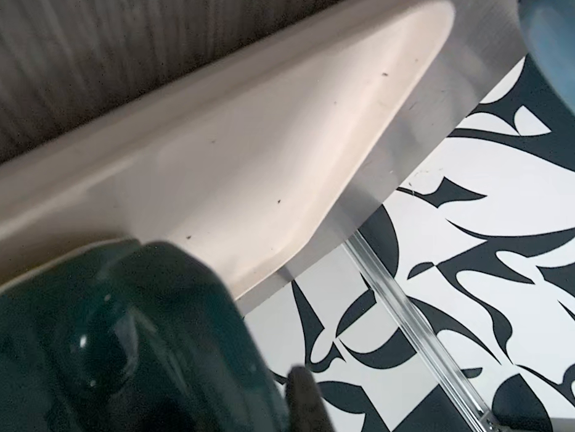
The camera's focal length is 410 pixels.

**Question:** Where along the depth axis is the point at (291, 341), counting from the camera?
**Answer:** 820 millimeters.

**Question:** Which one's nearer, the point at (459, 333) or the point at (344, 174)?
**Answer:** The point at (344, 174).

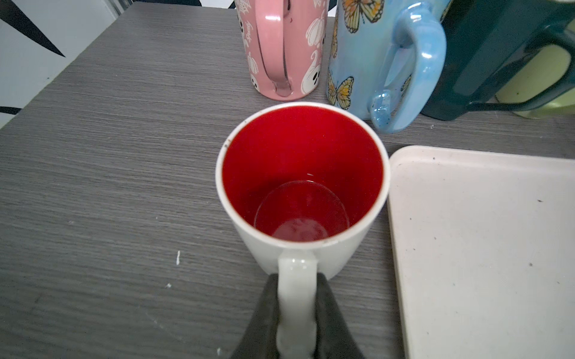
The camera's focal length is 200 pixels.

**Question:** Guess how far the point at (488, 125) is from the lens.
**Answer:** 223 millimeters.

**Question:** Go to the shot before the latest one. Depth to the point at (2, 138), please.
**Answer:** 69 millimeters.

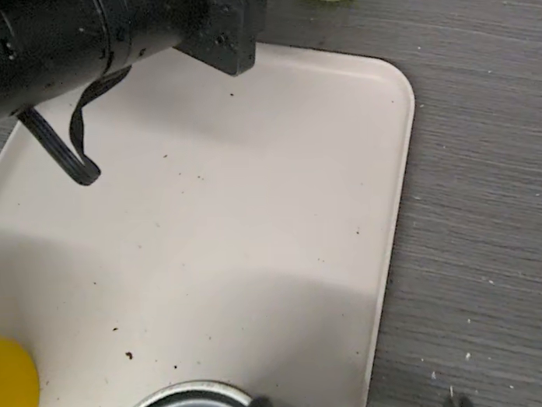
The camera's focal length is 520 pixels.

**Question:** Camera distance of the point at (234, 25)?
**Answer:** 257 millimeters.

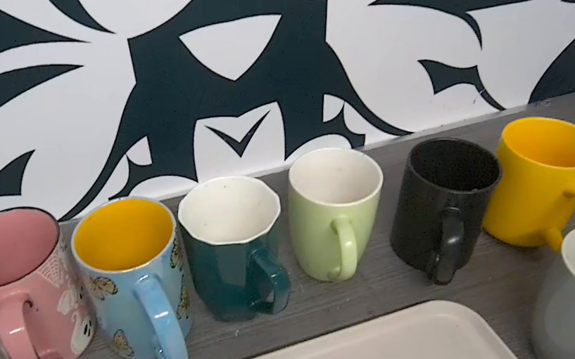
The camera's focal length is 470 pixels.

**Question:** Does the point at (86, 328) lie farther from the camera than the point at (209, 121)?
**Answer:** No.

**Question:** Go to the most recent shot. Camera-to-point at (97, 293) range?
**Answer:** 343 millimeters.

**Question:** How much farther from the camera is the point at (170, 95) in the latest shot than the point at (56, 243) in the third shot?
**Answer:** 190 millimeters.

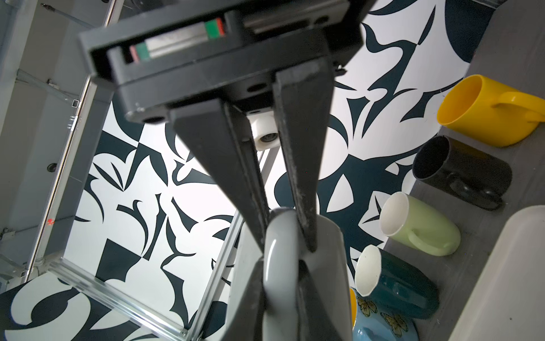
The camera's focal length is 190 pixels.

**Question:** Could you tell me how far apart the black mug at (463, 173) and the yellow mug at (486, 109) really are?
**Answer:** 92 millimeters.

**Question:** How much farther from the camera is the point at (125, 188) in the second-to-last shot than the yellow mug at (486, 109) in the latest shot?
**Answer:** 315 millimeters.

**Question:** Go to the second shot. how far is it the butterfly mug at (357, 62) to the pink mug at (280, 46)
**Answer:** 72 millimeters.

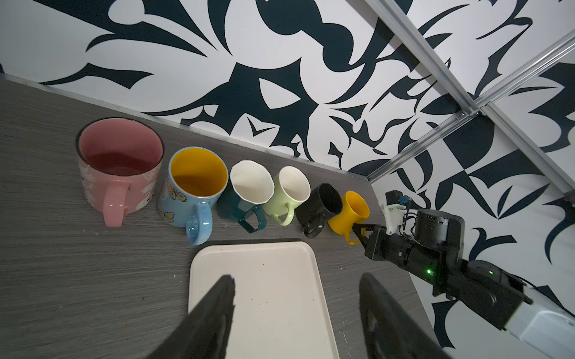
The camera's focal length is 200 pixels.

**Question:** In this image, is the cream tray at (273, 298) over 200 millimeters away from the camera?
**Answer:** Yes.

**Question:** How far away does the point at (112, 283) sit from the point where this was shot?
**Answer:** 272 millimeters.

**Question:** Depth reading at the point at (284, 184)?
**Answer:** 477 millimeters.

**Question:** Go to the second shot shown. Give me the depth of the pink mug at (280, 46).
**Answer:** 138 millimeters.

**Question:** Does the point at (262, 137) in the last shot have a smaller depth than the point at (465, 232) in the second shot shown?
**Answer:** No.

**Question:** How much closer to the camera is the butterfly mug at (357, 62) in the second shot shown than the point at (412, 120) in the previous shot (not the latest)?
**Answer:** 363 millimeters.

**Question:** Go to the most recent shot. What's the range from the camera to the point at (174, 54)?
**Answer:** 378 millimeters.

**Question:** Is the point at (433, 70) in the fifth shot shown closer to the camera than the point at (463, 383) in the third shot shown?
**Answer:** No.

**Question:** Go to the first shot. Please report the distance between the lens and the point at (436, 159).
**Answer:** 586 millimeters.

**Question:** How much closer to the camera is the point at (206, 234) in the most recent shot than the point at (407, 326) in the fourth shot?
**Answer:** 144 millimeters.

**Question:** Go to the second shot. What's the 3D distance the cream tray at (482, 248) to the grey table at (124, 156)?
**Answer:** 331 millimeters.

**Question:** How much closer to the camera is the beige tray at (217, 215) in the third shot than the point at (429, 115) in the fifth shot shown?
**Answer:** 174 millimeters.

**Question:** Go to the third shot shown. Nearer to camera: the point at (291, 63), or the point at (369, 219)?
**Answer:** The point at (369, 219).

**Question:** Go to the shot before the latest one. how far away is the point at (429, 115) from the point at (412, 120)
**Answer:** 43 millimeters.

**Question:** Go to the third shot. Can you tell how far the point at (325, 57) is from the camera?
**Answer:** 366 millimeters.

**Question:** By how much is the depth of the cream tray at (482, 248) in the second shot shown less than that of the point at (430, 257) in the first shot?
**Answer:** 569 millimeters.

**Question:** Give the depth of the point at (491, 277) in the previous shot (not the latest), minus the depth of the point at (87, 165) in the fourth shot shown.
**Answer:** -302 millimeters.

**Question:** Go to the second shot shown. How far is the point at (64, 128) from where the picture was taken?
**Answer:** 219 millimeters.

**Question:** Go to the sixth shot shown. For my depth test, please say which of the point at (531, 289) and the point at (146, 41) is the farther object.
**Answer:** The point at (146, 41).

